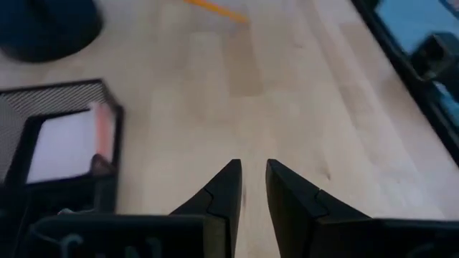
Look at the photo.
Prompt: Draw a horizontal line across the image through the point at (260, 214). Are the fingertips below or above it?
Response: above

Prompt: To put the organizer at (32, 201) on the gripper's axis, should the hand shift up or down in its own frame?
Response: down

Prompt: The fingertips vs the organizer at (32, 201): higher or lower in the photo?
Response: higher

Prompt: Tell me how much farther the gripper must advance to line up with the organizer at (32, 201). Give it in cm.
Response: 7.3

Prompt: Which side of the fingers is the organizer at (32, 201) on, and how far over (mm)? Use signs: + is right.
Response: -187

